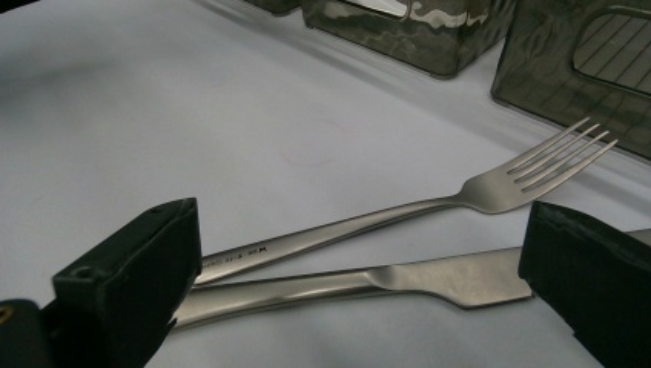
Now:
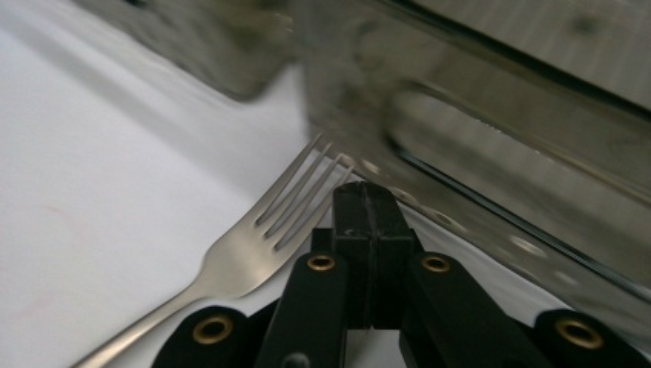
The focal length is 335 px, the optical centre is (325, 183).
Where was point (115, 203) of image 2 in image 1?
[364, 122]
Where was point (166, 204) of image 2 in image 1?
[397, 125]
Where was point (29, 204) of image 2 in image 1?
[311, 120]
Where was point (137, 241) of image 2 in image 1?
[380, 140]
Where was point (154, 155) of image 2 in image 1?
[386, 102]
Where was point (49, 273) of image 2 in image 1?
[326, 151]
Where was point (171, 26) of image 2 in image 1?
[415, 27]
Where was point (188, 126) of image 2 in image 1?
[407, 90]
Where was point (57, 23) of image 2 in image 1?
[320, 43]
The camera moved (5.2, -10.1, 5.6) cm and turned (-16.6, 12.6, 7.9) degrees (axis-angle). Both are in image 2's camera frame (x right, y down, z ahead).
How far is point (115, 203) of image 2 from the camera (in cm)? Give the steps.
Same point in image 1: (364, 122)
Lens distortion: small
Without the rotation = (364, 122) rotated by (16.6, -12.6, -7.9) degrees = (273, 13)
Parallax in y = 13 - 203 = -190 px
Pixels from centre = 13 - 183 = -170 px
Depth = (focal length * move down - pixels from centre * move ahead) / parallax = (335 * (-10.1) - (-170) * 5.6) / (-190) = (-3383.5 - (-952)) / (-190) = -2431.5 / (-190) = 12.8 cm
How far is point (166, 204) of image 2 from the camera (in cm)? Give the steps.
Same point in image 1: (397, 125)
Lens distortion: small
Without the rotation = (397, 125) rotated by (16.6, -12.6, -7.9) degrees = (309, 14)
Parallax in y = 14 - 204 = -190 px
Pixels from centre = 14 - 183 = -169 px
Depth = (focal length * move down - pixels from centre * move ahead) / parallax = (335 * (-10.1) - (-169) * 5.6) / (-190) = (-3383.5 - (-946.4)) / (-190) = -2437.1 / (-190) = 12.8 cm
